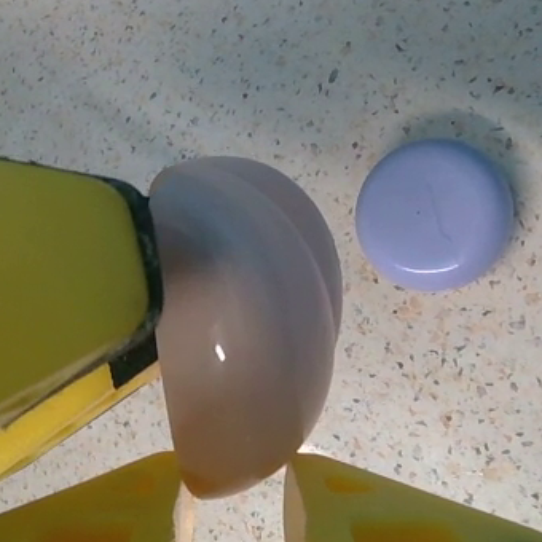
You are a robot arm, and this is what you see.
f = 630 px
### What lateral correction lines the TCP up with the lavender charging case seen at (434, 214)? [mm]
61 mm right to line up with the lavender charging case seen at (434, 214).

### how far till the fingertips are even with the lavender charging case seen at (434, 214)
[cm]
About 10.9 cm along the axis.

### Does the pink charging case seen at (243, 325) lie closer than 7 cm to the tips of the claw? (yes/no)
yes

